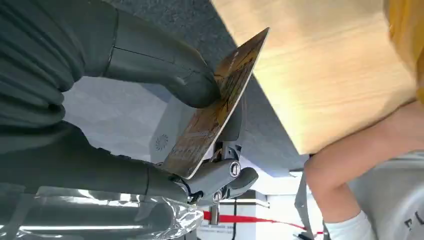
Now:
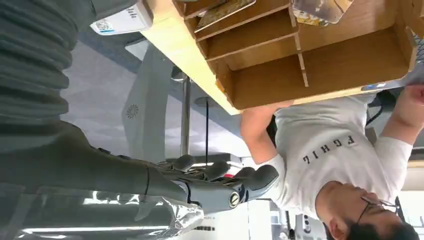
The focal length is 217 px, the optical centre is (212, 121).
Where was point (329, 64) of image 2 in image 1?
out of view
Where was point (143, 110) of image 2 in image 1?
[175, 141]
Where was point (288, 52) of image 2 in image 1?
out of view
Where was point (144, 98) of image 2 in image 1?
[177, 128]
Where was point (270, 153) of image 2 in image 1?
[351, 211]
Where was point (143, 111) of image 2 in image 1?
[175, 142]
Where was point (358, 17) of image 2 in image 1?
out of view
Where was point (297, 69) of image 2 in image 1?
out of view
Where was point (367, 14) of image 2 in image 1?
out of view
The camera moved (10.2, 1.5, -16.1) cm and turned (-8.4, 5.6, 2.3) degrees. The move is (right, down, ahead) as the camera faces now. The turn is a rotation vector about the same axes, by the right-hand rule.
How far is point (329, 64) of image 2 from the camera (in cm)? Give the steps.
Match in image 1: out of view, so can't triangulate
Estimated depth ≈ 24.6 cm
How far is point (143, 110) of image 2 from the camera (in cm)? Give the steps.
Match in image 1: (175, 141)
Lens distortion: small
Corrected for the turn = (175, 141) rotated by (8.4, -5.6, -2.3) degrees = (153, 111)
Parallax in x = 153 - 143 = 10 px
Pixels from centre = 153 - 212 = -59 px
Depth = (focal length * move right - pixels from centre * move ahead) / parallax = (217 * 10.2 - (-59) * (-16.1)) / 10 = (2213.4 - 949.9) / 10 = 1263.5 / 10 = 126.3 cm
